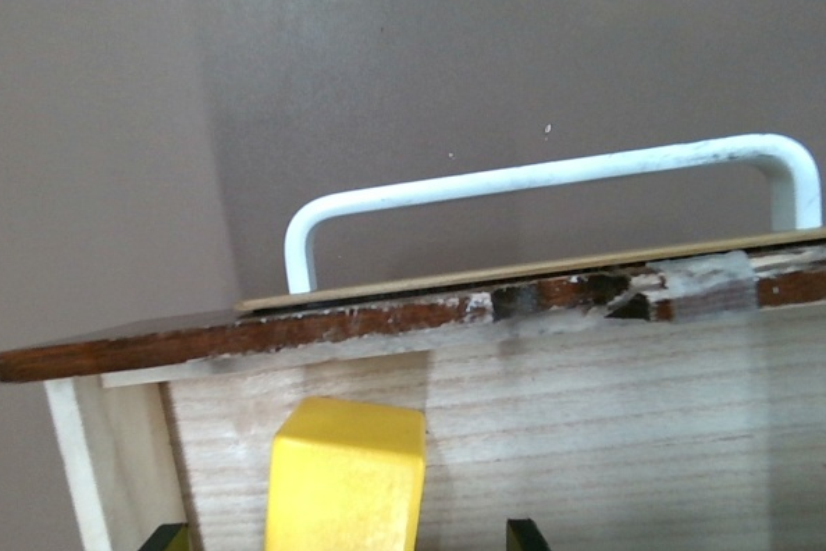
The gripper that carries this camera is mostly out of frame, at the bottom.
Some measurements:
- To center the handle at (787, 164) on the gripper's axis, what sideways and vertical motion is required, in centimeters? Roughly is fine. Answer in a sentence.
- The in-plane displacement from the gripper axis to the handle at (787, 164) amounts to 13 cm to the right and 11 cm up.
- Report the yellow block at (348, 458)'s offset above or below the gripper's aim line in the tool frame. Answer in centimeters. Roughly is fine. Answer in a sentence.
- In gripper coordinates, the vertical correction needed to align with the yellow block at (348, 458) is 2 cm up.
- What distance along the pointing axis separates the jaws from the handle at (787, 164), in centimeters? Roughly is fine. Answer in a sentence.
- The along-axis distance from the fingertips to the handle at (787, 164) works out to 1 cm.
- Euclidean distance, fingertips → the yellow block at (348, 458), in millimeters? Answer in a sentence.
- The Euclidean distance from the gripper fingertips to the yellow block at (348, 458) is 22 mm.
